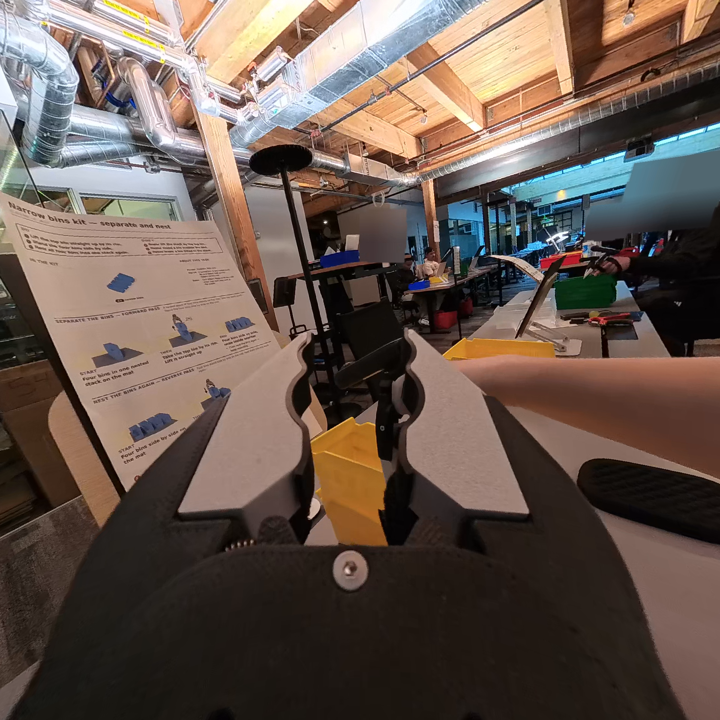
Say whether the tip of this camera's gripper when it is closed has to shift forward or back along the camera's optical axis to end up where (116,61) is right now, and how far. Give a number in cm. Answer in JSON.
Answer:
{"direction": "forward", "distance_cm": 235.0}

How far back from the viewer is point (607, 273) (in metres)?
1.715

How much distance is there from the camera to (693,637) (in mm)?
303

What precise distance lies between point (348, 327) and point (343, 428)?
0.727 m

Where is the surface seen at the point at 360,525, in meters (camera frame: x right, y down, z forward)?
(0.001, 0.223, 0.408)

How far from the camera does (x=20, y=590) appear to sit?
4.664 ft

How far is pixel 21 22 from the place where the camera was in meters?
1.650

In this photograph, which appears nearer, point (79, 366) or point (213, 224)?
point (79, 366)

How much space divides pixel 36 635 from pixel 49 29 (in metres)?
3.750

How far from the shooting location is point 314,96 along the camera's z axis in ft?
8.411

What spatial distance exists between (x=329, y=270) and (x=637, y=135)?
5.664 m

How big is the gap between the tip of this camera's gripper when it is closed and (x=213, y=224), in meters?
0.537

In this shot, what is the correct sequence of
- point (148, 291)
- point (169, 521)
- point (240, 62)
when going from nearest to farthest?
point (169, 521) → point (148, 291) → point (240, 62)

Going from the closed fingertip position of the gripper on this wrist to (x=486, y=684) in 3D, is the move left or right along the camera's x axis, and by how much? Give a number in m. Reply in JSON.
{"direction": "right", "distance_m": 0.017}

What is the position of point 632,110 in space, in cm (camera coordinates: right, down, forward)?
(414.7, -380.4, 460.5)

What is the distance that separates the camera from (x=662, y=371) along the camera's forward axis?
0.216 meters

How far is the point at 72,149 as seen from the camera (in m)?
2.546

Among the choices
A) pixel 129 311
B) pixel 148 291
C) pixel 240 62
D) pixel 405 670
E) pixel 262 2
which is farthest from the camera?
pixel 240 62

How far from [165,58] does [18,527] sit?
10.804 ft

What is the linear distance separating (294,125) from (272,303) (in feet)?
5.693

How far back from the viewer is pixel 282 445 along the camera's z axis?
0.077 m

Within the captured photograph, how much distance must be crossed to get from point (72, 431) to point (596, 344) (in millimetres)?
1557

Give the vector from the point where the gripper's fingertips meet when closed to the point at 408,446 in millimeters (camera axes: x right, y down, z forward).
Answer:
(13, 36, -76)

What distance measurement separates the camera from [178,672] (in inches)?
1.58

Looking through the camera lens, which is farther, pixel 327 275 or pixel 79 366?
pixel 327 275

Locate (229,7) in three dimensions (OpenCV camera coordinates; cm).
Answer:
(-92.2, -248.9, 213.1)

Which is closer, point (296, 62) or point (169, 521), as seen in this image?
point (169, 521)
